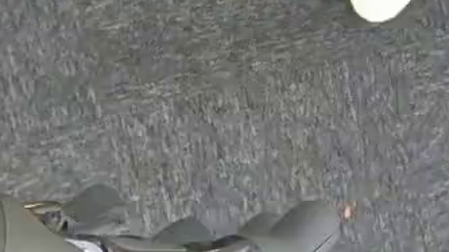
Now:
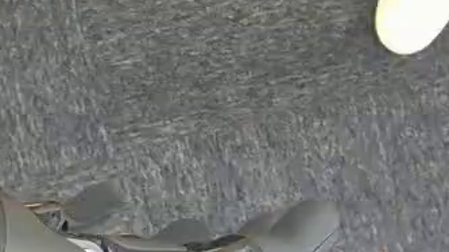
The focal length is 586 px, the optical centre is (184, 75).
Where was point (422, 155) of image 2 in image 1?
[390, 117]
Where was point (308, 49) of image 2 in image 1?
[286, 16]
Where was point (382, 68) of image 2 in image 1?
[355, 34]
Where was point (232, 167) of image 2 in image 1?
[214, 127]
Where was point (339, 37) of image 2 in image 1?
[315, 5]
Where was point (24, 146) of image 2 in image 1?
[16, 107]
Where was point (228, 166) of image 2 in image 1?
[210, 126]
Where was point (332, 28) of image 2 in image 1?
out of view
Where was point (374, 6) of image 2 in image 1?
out of view
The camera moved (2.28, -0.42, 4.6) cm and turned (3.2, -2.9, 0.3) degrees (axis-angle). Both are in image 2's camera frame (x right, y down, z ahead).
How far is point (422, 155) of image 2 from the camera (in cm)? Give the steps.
Match in image 1: (390, 117)
Lens distortion: small
Without the rotation = (390, 117) rotated by (-3.2, 2.9, -0.3) degrees = (426, 150)
Parallax in y = 150 - 155 = -5 px, too small to triangulate
Depth: about 93.3 cm
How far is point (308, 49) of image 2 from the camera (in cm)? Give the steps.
Match in image 1: (286, 16)
Lens distortion: small
Without the rotation = (286, 16) rotated by (-3.2, 2.9, -0.3) degrees = (316, 48)
Parallax in x = 316 - 308 = 8 px, too small to triangulate
Depth: about 90.9 cm
